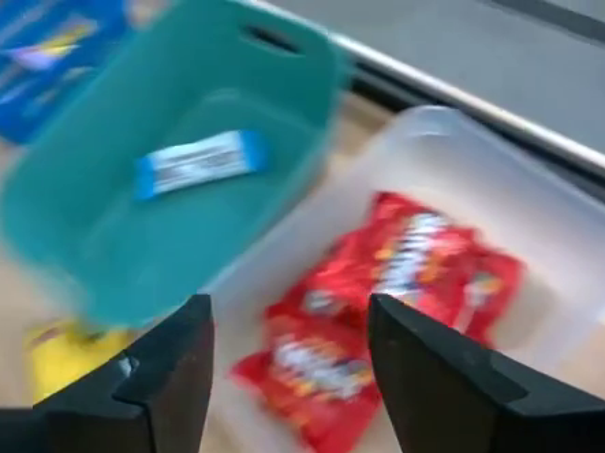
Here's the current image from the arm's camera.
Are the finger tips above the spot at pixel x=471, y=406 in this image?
yes
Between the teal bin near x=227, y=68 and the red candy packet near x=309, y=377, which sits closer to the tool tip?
the red candy packet
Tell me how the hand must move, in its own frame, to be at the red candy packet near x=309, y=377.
right: 0.6 inches; down: 3.6 inches; forward: 3.9 inches
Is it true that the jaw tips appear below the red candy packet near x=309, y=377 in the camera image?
no
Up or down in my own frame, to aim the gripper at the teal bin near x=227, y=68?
up
